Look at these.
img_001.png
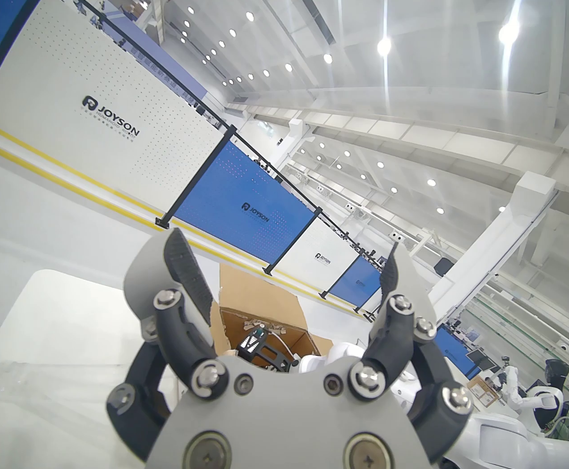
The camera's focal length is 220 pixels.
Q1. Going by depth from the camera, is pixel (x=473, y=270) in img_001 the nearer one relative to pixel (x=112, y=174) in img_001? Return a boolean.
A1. false

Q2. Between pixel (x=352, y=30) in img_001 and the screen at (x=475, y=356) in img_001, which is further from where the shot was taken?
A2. pixel (x=352, y=30) in img_001

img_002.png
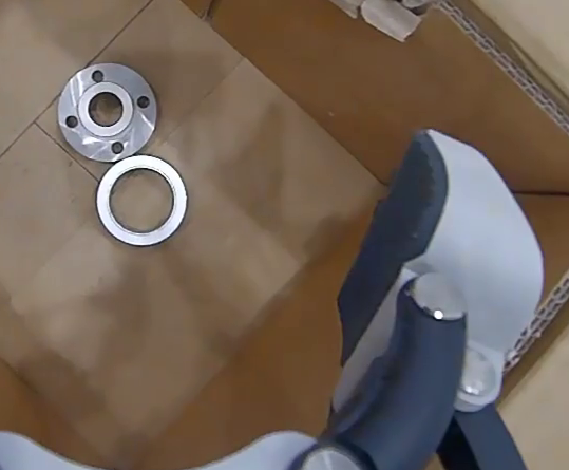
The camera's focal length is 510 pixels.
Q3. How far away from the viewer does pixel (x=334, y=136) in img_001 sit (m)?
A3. about 11.1 meters

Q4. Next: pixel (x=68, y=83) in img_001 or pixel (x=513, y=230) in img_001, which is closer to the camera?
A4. pixel (x=68, y=83) in img_001

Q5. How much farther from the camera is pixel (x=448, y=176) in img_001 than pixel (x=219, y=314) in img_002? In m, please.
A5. 7.1 meters

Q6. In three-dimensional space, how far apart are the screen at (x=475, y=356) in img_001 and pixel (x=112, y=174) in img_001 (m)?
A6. about 6.4 meters

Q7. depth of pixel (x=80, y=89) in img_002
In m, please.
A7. about 0.3 meters

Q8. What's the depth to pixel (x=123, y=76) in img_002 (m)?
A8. about 0.3 meters

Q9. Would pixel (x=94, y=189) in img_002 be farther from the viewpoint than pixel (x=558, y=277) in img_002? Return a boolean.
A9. true

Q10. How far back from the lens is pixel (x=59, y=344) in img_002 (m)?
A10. about 0.3 meters

